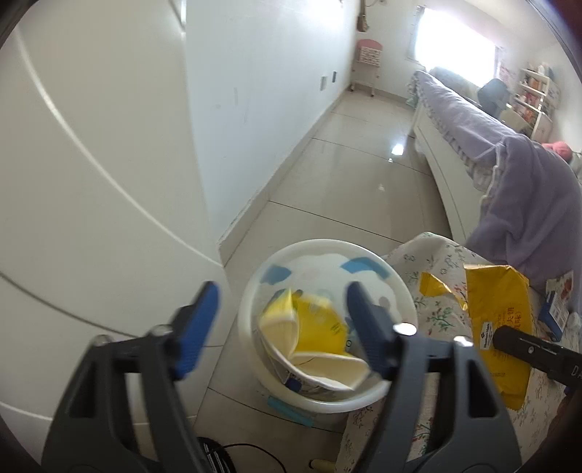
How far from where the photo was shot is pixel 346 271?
278 mm

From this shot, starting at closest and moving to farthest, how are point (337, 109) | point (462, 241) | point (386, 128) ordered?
1. point (462, 241)
2. point (386, 128)
3. point (337, 109)

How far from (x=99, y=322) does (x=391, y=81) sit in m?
3.184

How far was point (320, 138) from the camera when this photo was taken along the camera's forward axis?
1.155 meters

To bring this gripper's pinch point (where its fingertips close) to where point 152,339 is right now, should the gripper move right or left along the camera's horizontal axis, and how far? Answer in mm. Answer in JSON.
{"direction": "left", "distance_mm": 46}

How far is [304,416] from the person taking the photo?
25.8cm

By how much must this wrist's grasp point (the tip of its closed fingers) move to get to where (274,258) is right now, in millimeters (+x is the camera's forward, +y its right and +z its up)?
(102, -8, 5)

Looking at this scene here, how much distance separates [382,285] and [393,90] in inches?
118.18

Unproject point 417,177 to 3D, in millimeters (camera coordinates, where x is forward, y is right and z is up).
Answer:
(991, 705, 276)

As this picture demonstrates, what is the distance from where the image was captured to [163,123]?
0.451ft

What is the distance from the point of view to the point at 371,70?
6.894ft

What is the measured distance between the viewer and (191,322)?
7.5 centimetres

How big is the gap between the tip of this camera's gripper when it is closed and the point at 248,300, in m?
0.083

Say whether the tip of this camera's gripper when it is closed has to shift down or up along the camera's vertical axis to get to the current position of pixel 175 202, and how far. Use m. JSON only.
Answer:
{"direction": "up", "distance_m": 0.059}

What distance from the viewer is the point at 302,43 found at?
1.885ft

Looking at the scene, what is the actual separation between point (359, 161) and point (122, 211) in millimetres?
1083

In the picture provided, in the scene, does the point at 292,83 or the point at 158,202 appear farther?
the point at 292,83

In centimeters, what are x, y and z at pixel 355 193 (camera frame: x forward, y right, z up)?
(84.4, 29.0, 14.6)

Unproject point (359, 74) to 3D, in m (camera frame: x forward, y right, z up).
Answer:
(2.186, 0.962, 1.950)

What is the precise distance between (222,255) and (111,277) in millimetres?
442

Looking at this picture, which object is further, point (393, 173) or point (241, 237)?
point (393, 173)

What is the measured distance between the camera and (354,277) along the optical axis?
0.907ft

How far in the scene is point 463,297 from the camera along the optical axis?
0.192 metres

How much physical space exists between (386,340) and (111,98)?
0.180m

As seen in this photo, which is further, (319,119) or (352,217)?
(319,119)

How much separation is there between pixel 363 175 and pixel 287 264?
0.819m

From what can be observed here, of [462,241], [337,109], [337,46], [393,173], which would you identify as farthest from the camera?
[337,109]
